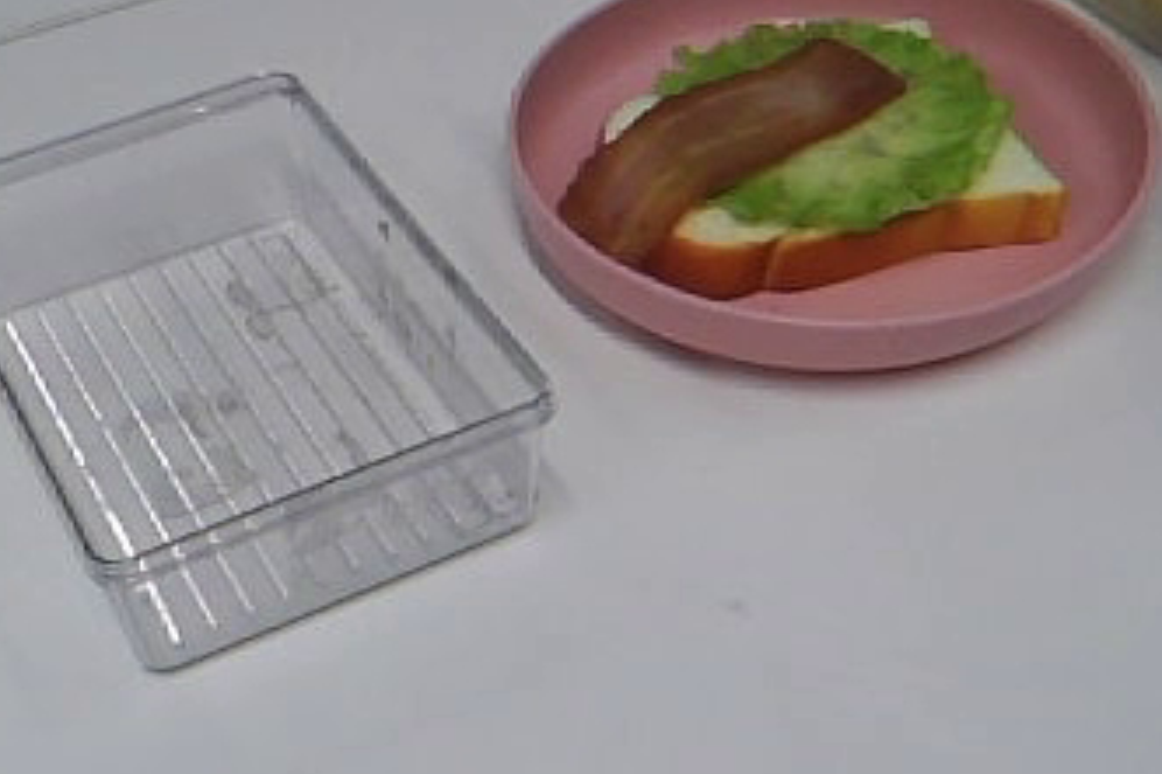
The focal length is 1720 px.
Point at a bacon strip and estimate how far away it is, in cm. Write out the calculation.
Pixel: (722, 131)
Opposite edges: (575, 230), (855, 50)
Size in the image = sqrt((855 - 575)^2 + (230 - 50)^2) = 333 px
Actual size ≈ 11.6 cm
Depth = focal length * actual size / size in the image = 1720 * 11.6 / 333 = 59.9 cm
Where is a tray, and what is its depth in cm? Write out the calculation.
Pixel: (271, 404)
Opposite edges: (37, 449), (433, 247)
Size in the image = sqrt((433 - 37)^2 + (449 - 247)^2) = 445 px
Actual size ≈ 13.7 cm
Depth = focal length * actual size / size in the image = 1720 * 13.7 / 445 = 53.0 cm
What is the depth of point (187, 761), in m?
0.451
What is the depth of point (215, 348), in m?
0.559
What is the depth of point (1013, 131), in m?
0.595
